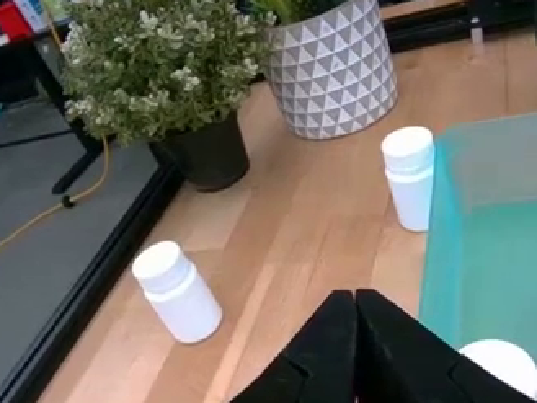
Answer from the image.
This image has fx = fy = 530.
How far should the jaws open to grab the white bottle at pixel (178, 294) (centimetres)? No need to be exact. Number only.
4
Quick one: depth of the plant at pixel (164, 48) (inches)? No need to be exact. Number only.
17
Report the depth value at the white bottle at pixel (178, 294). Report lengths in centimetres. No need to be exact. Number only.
37
